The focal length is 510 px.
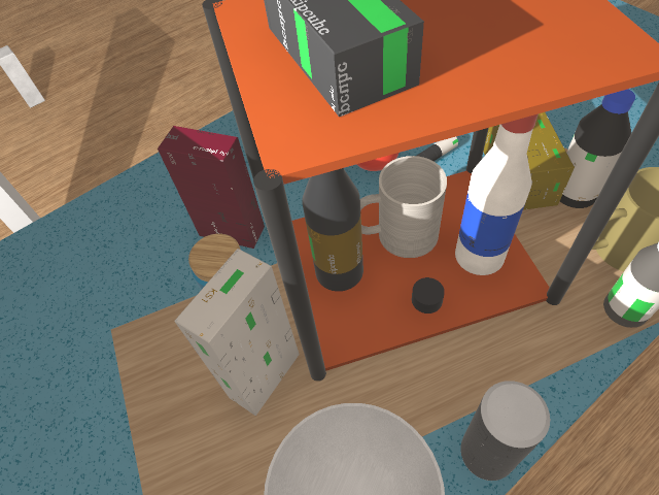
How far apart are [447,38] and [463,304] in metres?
0.32

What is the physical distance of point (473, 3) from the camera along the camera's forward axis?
40.7 centimetres

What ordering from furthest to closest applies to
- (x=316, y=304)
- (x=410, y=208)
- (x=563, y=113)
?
1. (x=563, y=113)
2. (x=316, y=304)
3. (x=410, y=208)

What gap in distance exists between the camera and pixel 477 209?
539 mm

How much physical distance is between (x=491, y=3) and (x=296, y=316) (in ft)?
0.98

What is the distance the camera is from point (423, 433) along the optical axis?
1.742 feet

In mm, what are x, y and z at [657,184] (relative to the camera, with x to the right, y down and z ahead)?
(378, -73, 594)

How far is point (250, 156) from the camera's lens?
57.4 cm

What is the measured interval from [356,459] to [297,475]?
62 mm

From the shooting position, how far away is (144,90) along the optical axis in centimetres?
243.5

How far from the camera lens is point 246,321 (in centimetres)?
44.2

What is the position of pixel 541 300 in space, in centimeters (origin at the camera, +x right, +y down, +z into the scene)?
(24.7, 6.2, 60.1)

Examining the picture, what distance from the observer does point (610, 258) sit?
62.0 centimetres

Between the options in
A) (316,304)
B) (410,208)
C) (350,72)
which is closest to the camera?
(350,72)

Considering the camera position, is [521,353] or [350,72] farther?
[521,353]

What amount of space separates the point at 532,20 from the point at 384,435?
1.283ft

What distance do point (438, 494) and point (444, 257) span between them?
281mm

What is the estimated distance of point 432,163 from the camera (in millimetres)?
597

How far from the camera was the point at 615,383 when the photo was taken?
147.9 centimetres

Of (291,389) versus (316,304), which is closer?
(291,389)

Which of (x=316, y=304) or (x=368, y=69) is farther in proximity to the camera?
(x=316, y=304)

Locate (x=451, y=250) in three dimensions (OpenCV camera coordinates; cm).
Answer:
(15.4, 0.3, 64.8)

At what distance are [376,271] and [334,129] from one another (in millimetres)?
325
